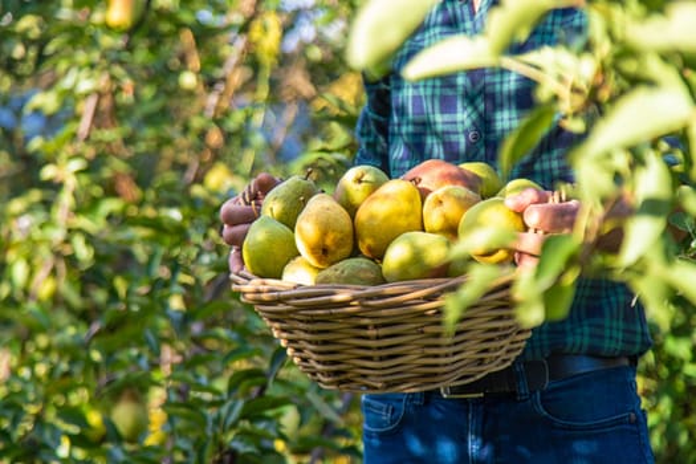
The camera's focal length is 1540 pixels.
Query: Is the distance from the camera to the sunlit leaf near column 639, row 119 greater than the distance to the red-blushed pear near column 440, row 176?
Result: no
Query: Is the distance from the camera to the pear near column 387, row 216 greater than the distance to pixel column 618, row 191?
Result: yes
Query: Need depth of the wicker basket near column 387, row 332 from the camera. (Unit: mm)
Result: about 1668 mm
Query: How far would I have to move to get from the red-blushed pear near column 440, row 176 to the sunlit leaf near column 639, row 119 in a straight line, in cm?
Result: about 75.5 cm
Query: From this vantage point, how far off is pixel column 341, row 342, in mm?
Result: about 1708 mm
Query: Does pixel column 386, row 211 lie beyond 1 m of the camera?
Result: yes
